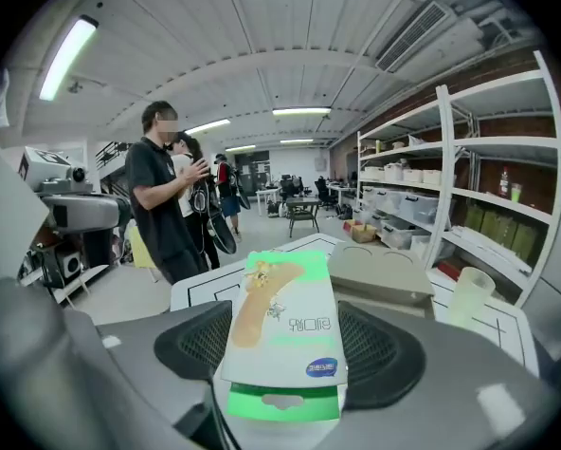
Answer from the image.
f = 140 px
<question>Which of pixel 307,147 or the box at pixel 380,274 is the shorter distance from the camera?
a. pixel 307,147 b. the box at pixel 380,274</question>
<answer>b. the box at pixel 380,274</answer>
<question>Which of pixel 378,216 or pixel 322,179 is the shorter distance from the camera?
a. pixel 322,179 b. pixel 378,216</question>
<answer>b. pixel 378,216</answer>
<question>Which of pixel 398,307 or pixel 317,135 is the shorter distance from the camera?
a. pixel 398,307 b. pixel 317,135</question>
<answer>a. pixel 398,307</answer>
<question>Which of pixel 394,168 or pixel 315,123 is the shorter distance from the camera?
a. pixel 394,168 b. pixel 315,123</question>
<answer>a. pixel 394,168</answer>
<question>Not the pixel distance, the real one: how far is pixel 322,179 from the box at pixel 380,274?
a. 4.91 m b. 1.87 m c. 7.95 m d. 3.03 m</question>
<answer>a. 4.91 m</answer>
